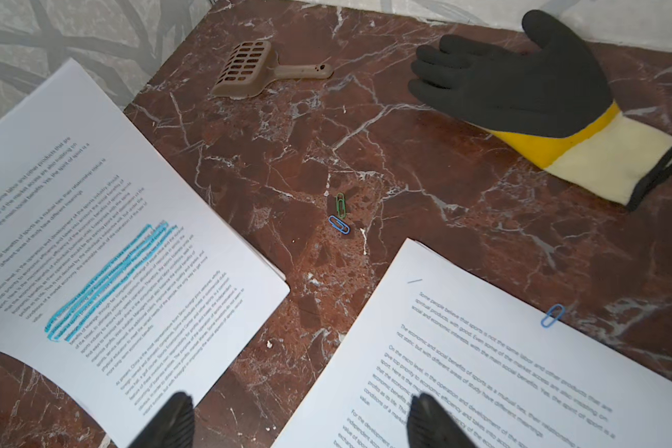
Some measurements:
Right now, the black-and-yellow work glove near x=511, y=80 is 34.9 cm from the gripper tips.
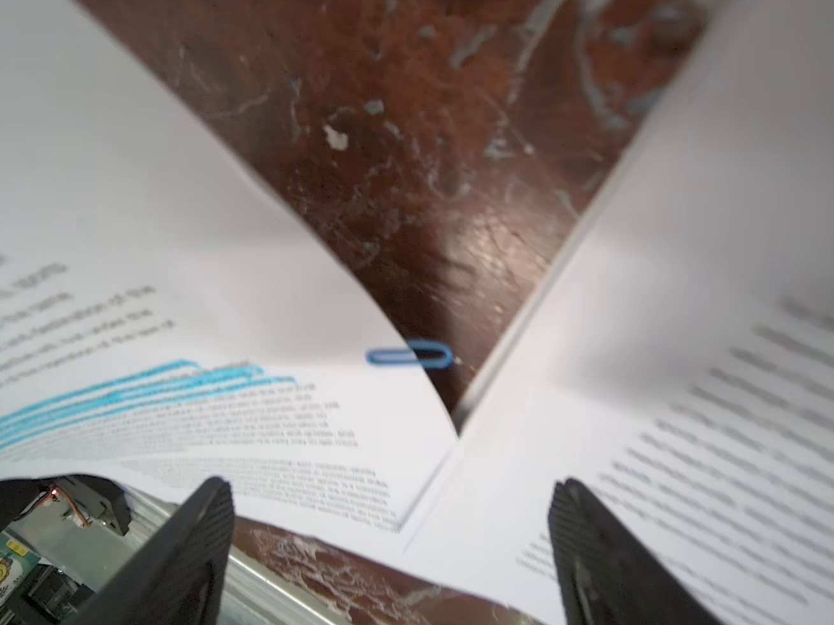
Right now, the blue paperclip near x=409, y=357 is 3.9 cm from the gripper tips.
